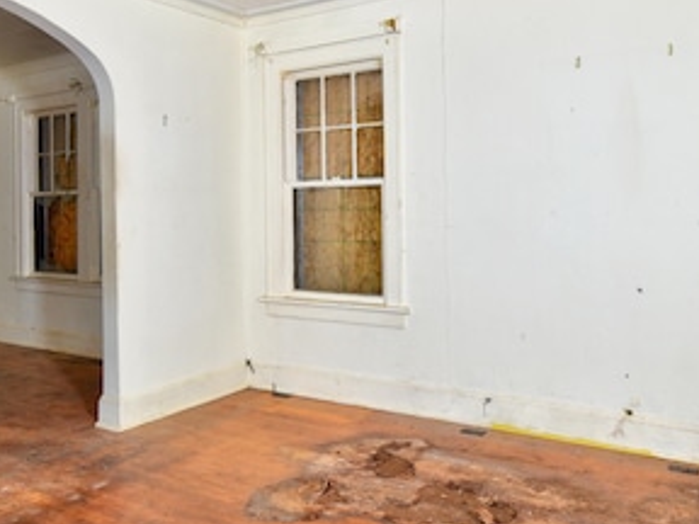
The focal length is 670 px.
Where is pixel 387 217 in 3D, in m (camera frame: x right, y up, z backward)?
(0.23, 0.31, -4.42)

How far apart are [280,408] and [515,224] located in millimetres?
1937

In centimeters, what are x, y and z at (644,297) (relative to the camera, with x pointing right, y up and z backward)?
(154, -17, -373)

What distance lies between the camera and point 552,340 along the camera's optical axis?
398 centimetres

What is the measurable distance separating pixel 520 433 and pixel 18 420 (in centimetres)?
309

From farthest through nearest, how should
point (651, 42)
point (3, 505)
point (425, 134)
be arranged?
point (425, 134), point (651, 42), point (3, 505)

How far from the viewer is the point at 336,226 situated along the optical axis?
4.81 m

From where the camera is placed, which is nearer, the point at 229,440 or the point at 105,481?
the point at 105,481

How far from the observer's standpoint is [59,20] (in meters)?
3.60

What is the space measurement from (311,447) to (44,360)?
329 cm

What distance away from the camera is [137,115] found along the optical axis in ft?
13.5

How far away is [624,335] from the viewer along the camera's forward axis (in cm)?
379

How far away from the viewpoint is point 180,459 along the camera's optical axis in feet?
11.9

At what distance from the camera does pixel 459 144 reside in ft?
13.6

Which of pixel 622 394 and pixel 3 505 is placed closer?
pixel 3 505

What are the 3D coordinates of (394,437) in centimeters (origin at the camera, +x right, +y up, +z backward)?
(24, -99, -400)

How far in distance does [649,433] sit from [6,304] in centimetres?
585

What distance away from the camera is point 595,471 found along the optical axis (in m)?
3.54

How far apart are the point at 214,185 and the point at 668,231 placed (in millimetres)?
2882

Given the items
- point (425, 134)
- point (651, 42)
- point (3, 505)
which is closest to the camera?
point (3, 505)

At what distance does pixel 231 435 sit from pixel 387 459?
0.95 metres

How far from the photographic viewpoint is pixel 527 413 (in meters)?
4.05

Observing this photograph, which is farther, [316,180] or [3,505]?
[316,180]
